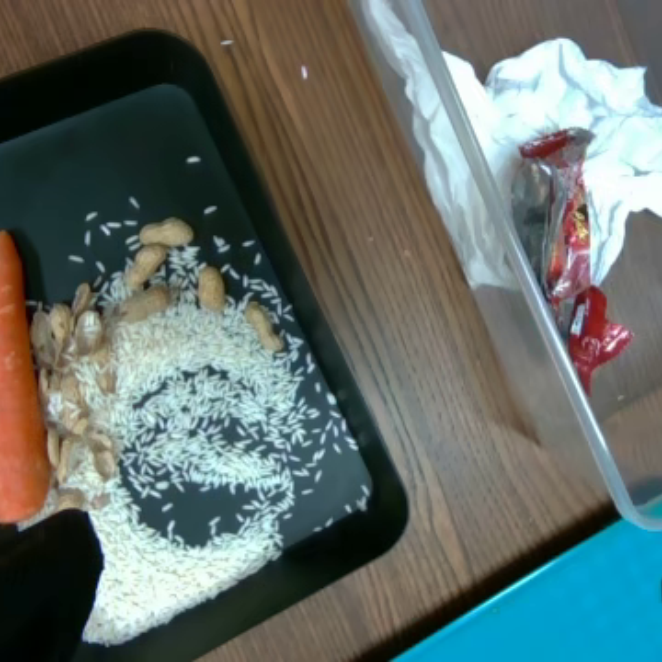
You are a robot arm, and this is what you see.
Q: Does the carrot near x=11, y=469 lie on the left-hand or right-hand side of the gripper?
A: left
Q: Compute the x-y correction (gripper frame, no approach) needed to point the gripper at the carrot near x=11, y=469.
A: left 17 cm, then down 10 cm
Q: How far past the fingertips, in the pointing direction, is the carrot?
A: 14 cm
